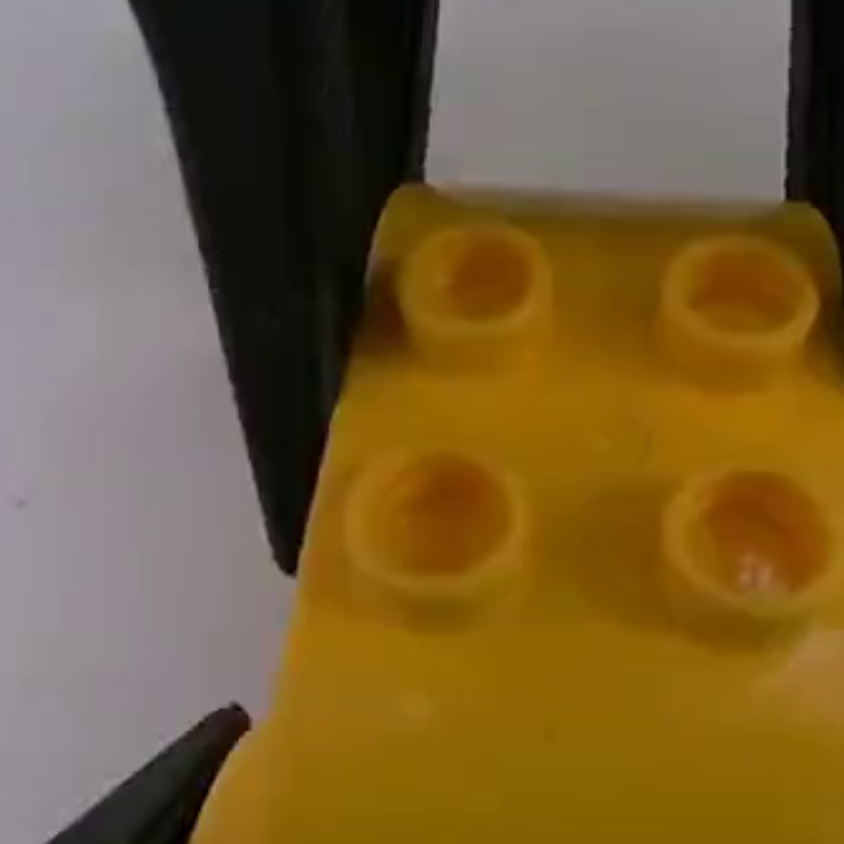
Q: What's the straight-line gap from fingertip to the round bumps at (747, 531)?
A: around 4.8 cm
